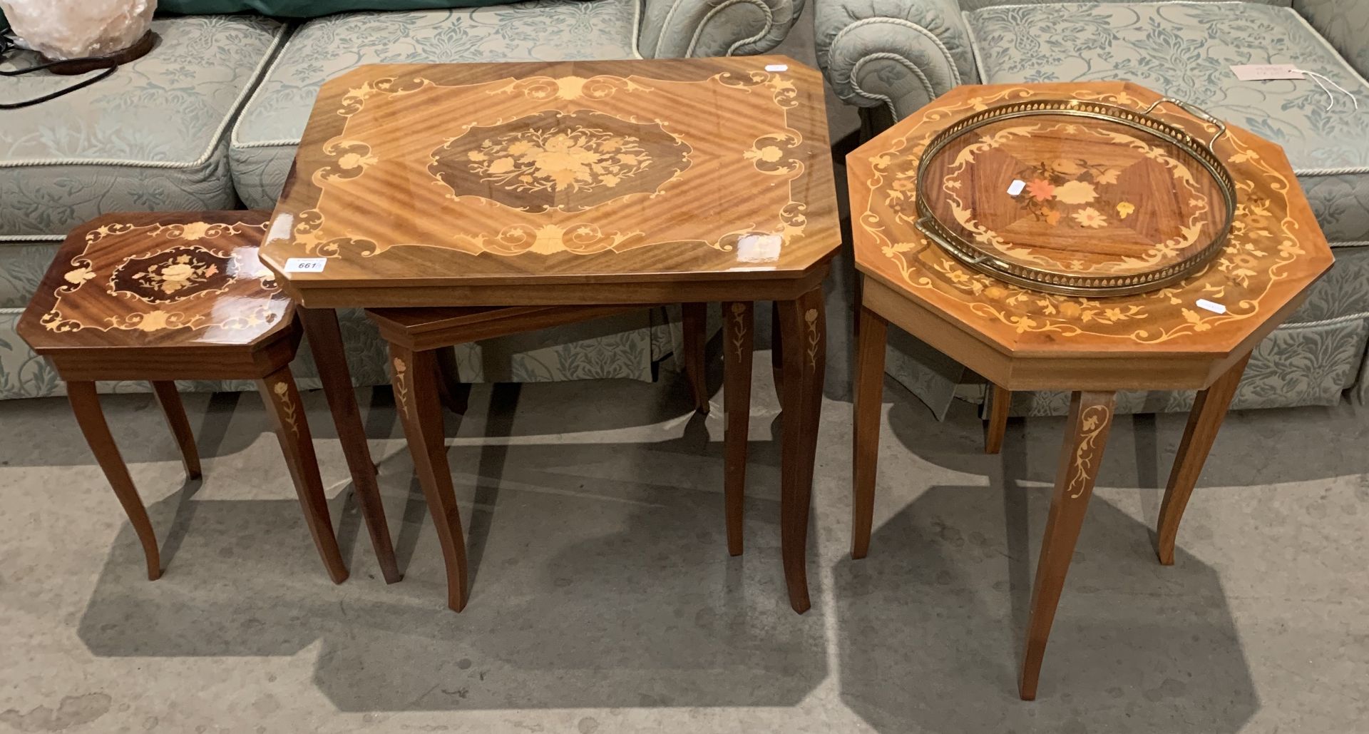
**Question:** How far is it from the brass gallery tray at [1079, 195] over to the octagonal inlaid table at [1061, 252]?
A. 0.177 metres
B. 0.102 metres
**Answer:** B

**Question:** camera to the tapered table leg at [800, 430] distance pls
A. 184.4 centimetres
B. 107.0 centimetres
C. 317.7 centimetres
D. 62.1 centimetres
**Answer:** A

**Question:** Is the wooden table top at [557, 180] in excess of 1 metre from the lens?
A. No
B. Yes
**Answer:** B

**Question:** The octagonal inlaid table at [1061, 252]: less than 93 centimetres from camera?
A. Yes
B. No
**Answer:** B

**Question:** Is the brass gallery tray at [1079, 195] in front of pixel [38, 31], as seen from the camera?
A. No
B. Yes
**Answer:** B

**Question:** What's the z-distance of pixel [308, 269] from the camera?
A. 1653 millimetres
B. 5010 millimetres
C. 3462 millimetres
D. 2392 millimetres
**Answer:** A

